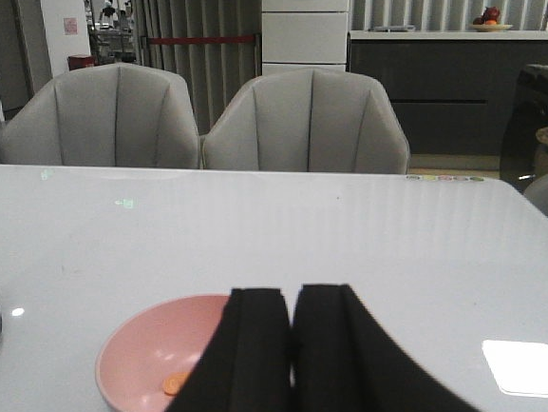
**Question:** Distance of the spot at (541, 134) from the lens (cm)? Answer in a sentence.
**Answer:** That's 169.0 cm.

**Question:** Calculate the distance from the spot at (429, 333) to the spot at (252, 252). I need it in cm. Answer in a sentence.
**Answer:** The distance is about 25.1 cm.

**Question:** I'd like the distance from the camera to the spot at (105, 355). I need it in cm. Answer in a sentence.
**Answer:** It's roughly 37.4 cm from the lens.

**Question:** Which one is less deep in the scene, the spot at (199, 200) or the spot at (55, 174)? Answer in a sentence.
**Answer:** The spot at (199, 200) is closest.

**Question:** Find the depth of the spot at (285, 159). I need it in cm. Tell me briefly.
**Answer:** 126.1 cm from the camera.

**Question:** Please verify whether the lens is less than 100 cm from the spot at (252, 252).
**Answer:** yes

